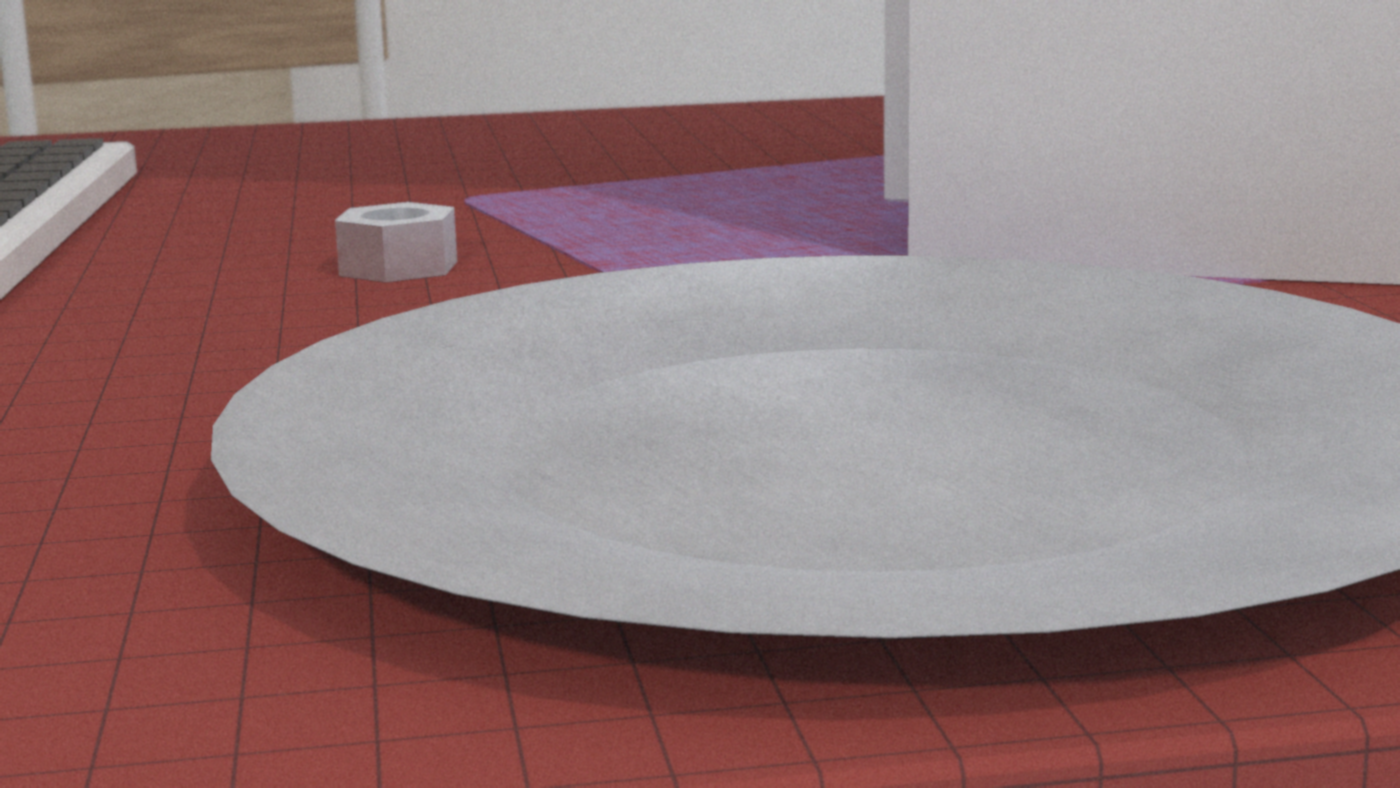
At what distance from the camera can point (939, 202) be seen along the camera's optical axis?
1.956 feet

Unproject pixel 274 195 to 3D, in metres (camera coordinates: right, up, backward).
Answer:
(-0.155, 0.072, -0.748)

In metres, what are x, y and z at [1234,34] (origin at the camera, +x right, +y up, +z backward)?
(0.146, 0.098, -0.560)

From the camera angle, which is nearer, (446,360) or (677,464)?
(677,464)

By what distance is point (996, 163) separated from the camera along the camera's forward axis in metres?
0.588

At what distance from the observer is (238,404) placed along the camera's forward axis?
0.420 m

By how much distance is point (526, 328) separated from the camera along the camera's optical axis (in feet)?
1.612

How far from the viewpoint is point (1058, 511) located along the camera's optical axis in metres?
0.378

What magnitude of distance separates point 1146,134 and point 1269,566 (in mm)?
273

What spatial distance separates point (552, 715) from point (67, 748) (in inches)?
2.80

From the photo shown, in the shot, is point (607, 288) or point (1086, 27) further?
point (1086, 27)

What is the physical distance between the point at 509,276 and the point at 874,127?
308 mm

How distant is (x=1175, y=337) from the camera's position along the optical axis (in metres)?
0.475

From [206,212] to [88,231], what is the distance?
0.044m

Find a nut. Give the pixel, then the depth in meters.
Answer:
(396, 242), 0.600 meters

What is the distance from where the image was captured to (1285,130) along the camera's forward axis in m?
0.563

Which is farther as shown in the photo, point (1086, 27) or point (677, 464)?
point (1086, 27)

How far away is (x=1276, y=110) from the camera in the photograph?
0.563 metres
